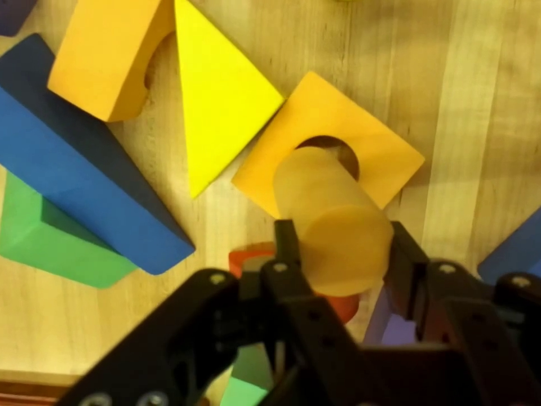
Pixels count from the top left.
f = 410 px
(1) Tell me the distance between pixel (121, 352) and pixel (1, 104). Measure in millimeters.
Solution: 167
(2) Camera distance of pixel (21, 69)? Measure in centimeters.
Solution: 21.5
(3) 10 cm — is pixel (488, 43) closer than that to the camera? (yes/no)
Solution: No
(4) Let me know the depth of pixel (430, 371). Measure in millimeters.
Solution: 88
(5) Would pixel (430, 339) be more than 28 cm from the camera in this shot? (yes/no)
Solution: No
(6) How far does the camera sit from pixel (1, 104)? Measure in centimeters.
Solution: 19.8
